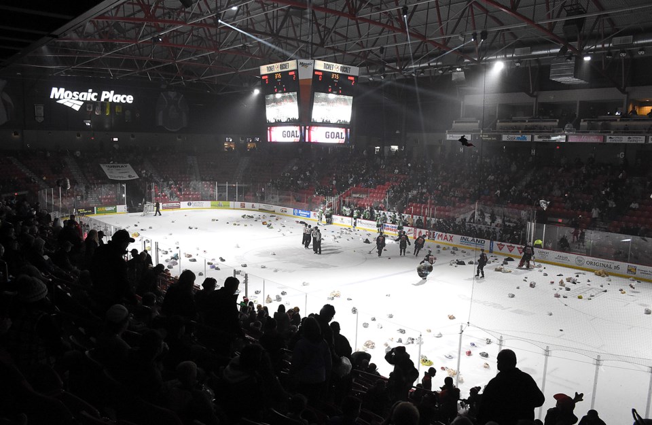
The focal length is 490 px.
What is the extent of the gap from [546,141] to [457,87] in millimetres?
8777

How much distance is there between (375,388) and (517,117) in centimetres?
2841

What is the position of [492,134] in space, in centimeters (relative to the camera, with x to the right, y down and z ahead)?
(989, -461, 2922)

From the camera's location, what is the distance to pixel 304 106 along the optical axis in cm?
2208

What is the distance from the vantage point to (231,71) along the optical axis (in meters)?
32.7

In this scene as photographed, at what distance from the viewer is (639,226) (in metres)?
21.3

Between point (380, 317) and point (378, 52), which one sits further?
point (378, 52)

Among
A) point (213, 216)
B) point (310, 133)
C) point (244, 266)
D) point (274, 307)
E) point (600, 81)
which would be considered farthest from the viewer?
point (213, 216)

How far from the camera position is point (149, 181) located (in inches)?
1505

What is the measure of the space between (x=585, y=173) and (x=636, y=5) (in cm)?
1137

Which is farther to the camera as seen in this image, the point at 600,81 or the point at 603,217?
the point at 600,81

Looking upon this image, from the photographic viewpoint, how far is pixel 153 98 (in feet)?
134

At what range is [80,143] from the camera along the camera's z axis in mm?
38438

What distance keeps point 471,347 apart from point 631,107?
860 inches

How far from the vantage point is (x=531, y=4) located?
19.6 meters

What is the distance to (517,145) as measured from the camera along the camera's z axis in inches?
1292

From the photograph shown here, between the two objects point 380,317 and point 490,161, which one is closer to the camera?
point 380,317

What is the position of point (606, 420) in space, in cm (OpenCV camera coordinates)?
(484, 359, 846)

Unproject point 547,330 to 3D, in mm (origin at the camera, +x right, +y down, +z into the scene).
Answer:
(5983, 3180, 13273)

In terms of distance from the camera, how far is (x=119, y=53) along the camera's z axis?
30547 millimetres

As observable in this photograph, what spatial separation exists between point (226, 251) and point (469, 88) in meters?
20.9

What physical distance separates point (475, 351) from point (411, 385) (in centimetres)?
598

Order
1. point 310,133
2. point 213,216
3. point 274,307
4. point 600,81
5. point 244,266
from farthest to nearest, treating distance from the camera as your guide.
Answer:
point 213,216, point 600,81, point 310,133, point 244,266, point 274,307
